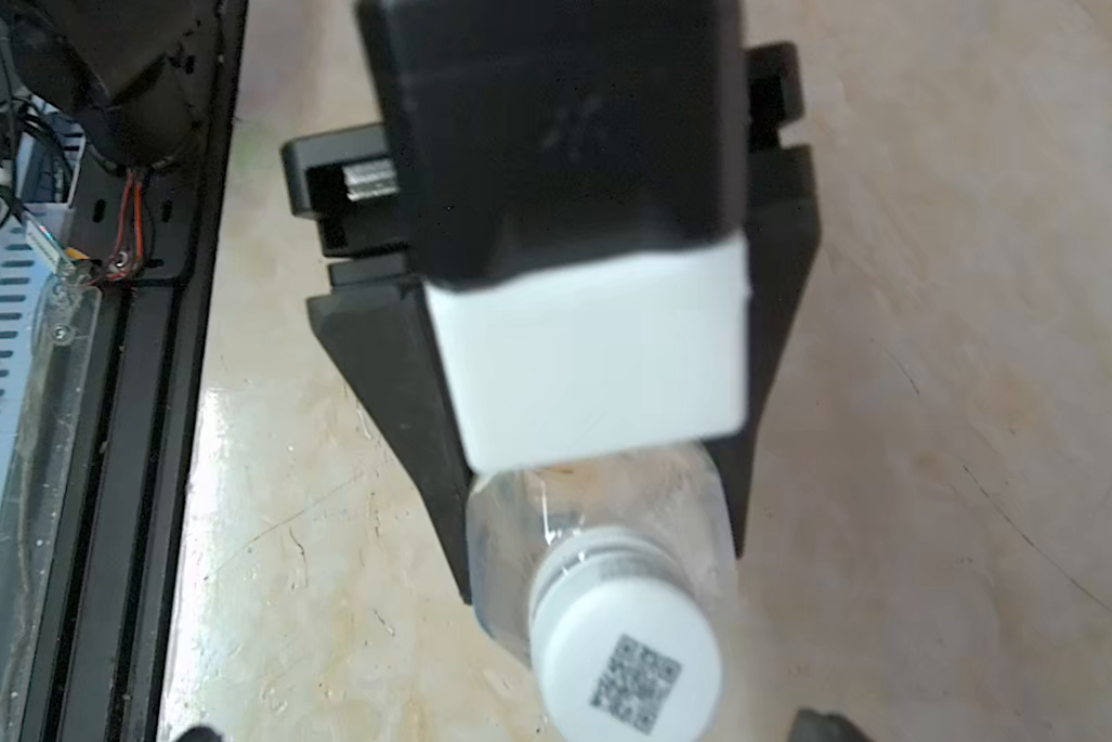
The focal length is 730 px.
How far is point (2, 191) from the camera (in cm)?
43.1
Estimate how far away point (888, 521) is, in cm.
41.4
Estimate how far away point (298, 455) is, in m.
0.407
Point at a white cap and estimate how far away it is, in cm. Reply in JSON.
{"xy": [628, 665], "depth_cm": 11.4}
